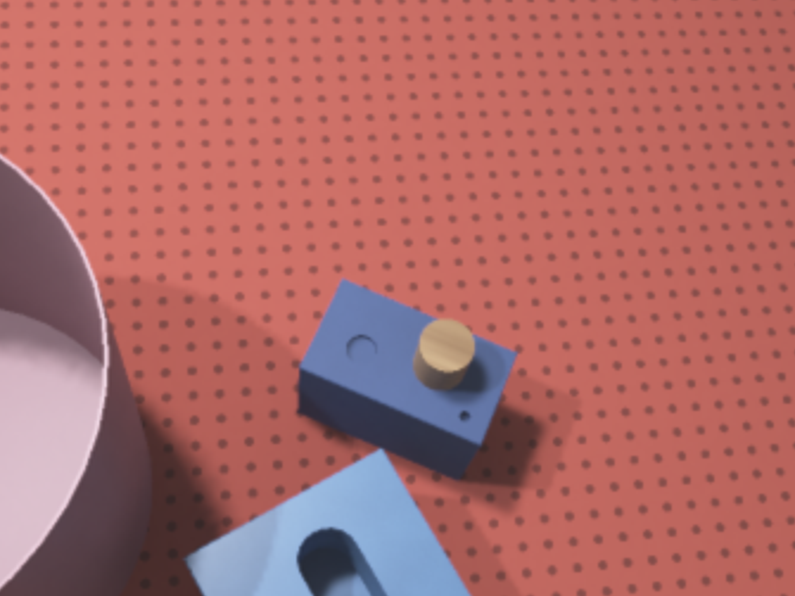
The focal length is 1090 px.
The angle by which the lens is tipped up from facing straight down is 24°.
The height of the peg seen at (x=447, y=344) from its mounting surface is 24 mm.
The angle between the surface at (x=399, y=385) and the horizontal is 0°.
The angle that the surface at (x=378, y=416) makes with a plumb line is 0°.
